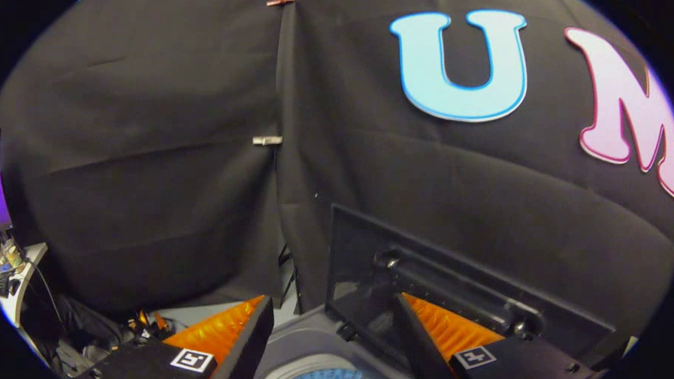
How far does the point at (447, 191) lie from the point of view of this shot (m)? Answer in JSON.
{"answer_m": 0.491}
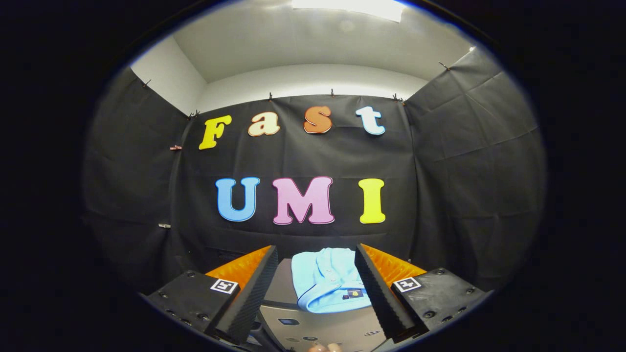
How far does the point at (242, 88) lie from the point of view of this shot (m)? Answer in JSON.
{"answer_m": 1.469}
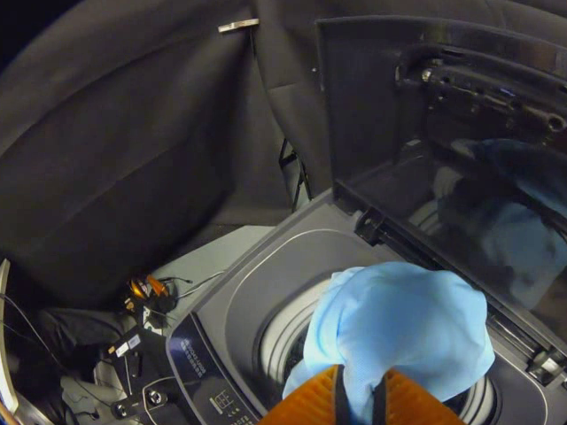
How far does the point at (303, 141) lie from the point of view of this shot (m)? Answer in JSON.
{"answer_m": 0.838}
